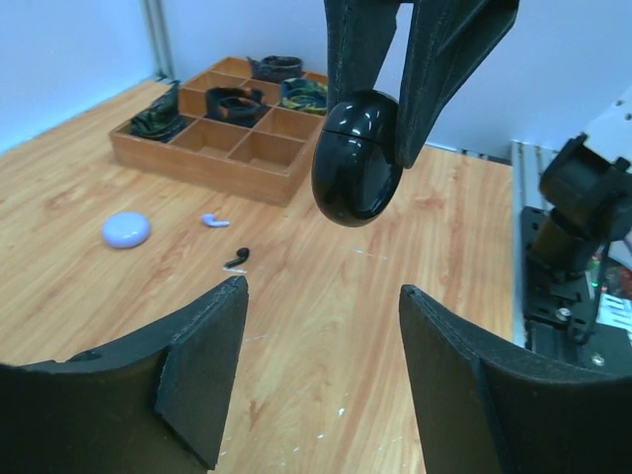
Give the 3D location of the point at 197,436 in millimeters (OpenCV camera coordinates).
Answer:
(-32, 50, 97)

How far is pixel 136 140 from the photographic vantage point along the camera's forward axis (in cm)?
51.1

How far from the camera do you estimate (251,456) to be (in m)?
0.287

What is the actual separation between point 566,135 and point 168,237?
0.666m

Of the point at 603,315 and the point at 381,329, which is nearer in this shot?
the point at 381,329

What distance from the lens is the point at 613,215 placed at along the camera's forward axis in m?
0.350

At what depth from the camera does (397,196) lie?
544 millimetres

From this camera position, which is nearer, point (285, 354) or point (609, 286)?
point (285, 354)

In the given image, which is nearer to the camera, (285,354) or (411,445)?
(411,445)

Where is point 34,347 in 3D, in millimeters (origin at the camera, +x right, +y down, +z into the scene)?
(-256, 95, 338)

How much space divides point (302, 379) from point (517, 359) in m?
0.283

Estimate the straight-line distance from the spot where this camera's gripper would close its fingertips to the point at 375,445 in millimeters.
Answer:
211

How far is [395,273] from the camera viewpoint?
1.431 feet

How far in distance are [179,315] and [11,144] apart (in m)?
0.662

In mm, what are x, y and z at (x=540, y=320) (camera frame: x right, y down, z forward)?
(227, 83, 397)

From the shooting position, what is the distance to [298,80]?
645 mm

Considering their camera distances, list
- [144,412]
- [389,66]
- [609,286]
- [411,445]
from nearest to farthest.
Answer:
[144,412] → [411,445] → [609,286] → [389,66]

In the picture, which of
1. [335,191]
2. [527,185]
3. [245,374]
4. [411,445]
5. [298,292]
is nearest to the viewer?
[335,191]

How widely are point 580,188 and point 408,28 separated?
467 millimetres

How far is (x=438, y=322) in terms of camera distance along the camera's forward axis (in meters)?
0.100

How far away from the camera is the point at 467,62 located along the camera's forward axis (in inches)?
5.78

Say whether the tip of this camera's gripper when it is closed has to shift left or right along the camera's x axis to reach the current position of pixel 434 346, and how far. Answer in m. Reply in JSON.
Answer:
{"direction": "right", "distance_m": 0.030}

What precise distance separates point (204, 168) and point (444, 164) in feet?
1.209

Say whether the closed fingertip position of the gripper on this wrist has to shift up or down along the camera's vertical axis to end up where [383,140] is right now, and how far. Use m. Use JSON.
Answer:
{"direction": "up", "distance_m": 0.051}

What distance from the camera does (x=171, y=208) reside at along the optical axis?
0.488 m

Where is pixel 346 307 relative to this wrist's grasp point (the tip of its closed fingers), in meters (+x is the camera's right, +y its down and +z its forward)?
(0.025, 0.050, 0.246)

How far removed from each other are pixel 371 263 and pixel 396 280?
0.117 ft
